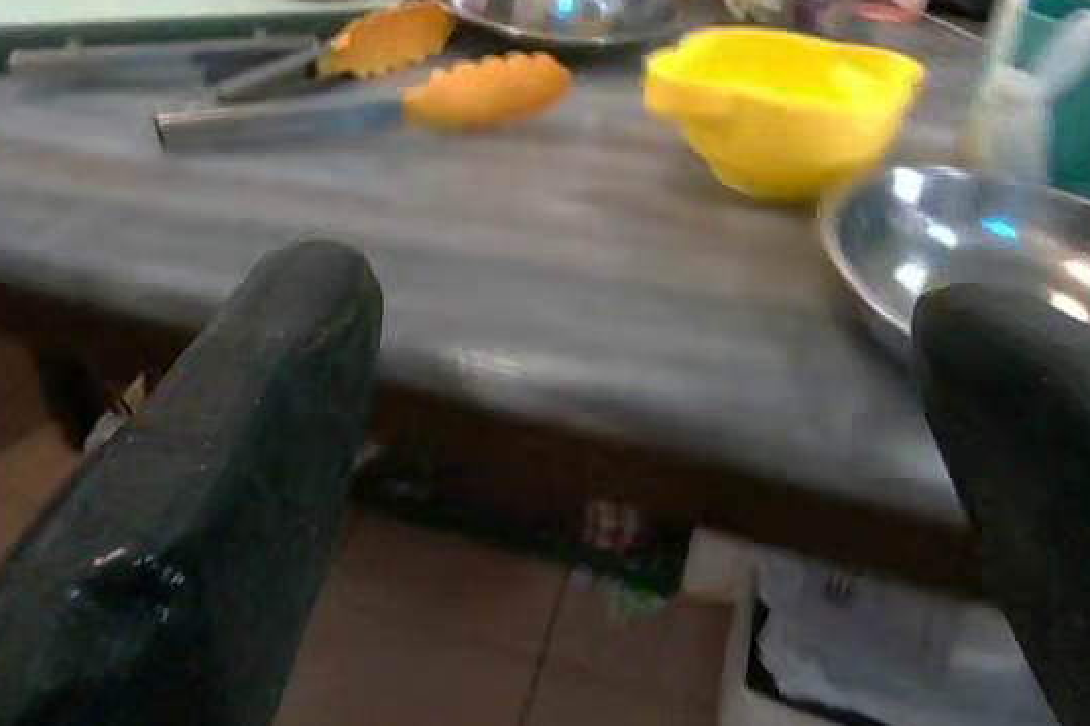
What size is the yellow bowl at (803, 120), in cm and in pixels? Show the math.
Real size ≈ 10.7 cm
Endpoints: (646, 91), (895, 137)
Size in pixels = √((895 − 646)² + (137 − 91)²) = 253 px
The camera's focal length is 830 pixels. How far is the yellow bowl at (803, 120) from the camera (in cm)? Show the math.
Distance = focal length × real size / size in pixels = 830 × 10.7 / 253 = 35.1 cm
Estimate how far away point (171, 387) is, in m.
0.07
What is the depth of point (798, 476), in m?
0.25
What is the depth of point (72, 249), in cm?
28.6
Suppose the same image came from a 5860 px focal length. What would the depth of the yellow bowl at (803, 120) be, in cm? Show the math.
Distance = focal length × real size / size in pixels = 5860 × 10.7 / 253 = 247.8 cm
